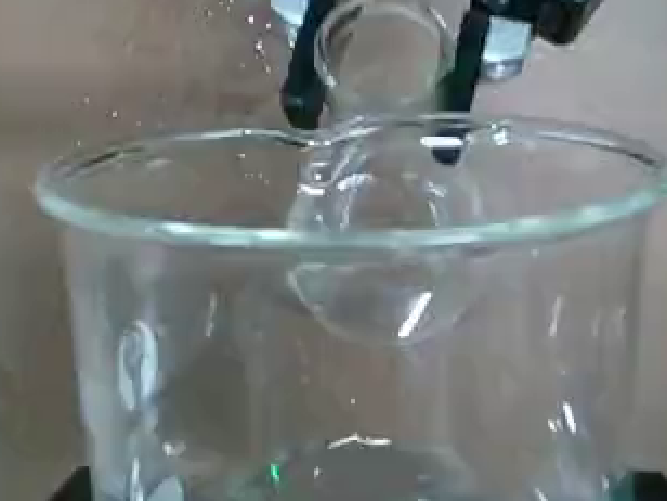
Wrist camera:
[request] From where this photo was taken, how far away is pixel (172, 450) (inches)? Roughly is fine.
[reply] 8 inches.
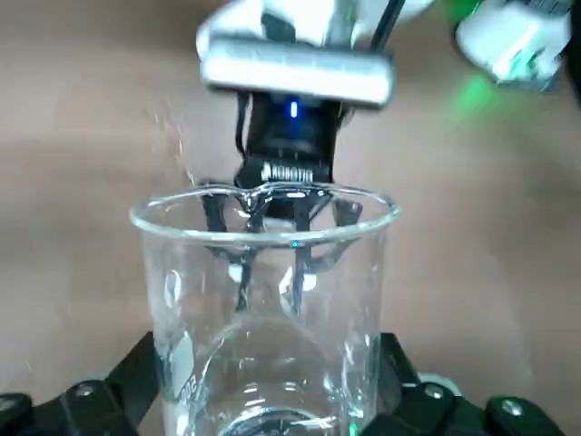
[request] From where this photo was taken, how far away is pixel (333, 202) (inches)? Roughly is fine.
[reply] 11 inches.
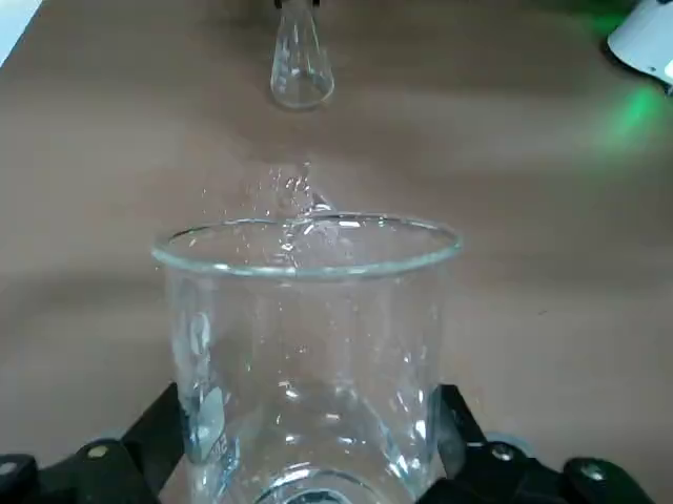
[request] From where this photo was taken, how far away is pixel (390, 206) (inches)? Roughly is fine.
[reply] 19 inches.
